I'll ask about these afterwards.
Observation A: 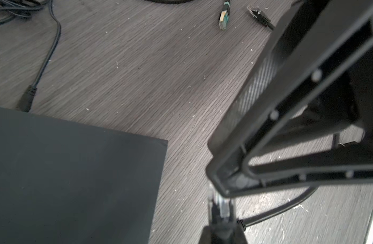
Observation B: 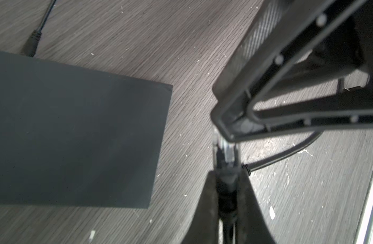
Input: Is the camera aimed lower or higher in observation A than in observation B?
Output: higher
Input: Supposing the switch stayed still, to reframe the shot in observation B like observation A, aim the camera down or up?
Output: up
